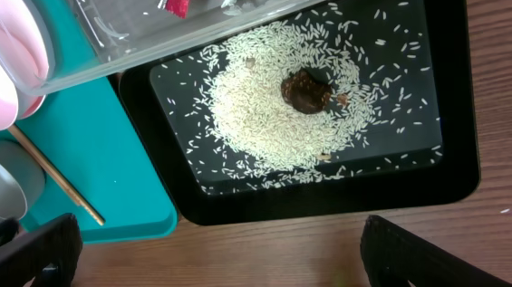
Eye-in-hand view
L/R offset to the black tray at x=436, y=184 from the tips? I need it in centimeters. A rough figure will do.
19 cm to the right, approximately.
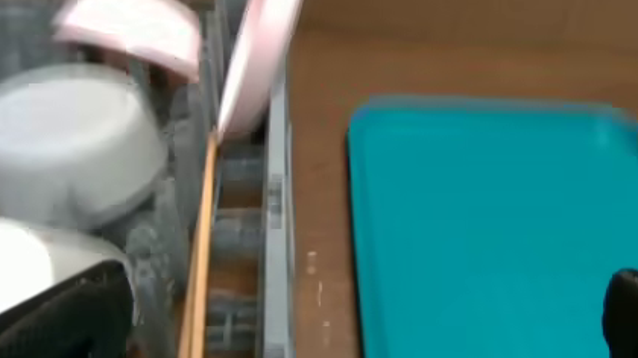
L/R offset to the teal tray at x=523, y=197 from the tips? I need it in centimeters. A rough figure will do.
13 cm to the right, approximately.
